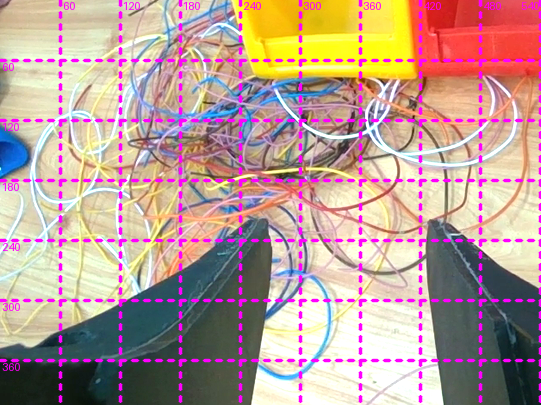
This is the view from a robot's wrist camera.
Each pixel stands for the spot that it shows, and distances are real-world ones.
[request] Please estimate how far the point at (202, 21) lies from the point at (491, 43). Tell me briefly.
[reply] Around 270 mm.
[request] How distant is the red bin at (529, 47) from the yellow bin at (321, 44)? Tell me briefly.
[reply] Best guess: 129 mm.
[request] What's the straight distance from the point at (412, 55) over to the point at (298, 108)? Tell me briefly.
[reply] Roughly 100 mm in a straight line.
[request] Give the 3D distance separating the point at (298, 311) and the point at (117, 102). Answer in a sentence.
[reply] I get 264 mm.
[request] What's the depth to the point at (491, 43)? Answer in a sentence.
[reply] I'd estimate 296 mm.
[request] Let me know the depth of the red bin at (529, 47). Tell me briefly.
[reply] Looks like 287 mm.
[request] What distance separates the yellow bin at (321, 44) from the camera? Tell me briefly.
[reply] 353 mm from the camera.
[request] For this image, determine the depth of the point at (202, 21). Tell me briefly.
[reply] Depth: 484 mm.
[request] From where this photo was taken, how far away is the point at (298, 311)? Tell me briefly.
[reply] About 364 mm.
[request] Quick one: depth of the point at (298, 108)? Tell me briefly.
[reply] 396 mm or so.
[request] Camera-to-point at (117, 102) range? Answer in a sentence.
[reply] The depth is 510 mm.
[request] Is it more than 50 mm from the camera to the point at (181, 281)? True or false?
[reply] True.
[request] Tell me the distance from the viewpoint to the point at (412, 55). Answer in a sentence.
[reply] That's 323 mm.
